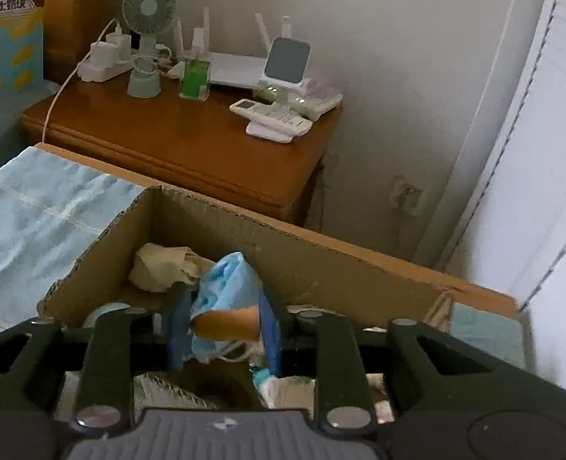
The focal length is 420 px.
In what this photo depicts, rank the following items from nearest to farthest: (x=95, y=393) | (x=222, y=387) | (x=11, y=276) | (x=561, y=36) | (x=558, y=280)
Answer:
1. (x=95, y=393)
2. (x=222, y=387)
3. (x=11, y=276)
4. (x=558, y=280)
5. (x=561, y=36)

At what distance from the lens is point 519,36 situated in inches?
25.56

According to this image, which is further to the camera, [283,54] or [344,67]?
[344,67]

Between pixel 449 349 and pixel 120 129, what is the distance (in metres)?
0.620

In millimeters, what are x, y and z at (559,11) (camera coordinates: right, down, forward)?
(476, -343, 526)

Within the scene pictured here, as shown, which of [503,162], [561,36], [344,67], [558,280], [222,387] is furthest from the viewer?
[344,67]

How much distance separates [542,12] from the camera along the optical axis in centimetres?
58.5

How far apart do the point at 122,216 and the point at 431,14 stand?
0.709 metres

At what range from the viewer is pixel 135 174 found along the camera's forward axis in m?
0.425

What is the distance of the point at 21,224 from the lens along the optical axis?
13.25 inches

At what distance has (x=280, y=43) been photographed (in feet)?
2.075

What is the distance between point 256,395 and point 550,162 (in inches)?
19.61

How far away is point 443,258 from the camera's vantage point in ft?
3.043

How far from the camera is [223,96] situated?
0.750 metres

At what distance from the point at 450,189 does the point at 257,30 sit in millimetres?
537

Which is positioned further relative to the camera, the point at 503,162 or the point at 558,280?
the point at 503,162

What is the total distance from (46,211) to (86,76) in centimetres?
47.2

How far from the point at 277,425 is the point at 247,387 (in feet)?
0.699

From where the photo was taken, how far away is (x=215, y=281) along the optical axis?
282mm

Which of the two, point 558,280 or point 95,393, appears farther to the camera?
point 558,280

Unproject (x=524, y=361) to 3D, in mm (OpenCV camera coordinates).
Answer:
(219, 120, 325)

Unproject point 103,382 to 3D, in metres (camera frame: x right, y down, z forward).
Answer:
(-0.029, 0.026, 0.063)

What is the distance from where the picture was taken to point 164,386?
0.195 metres
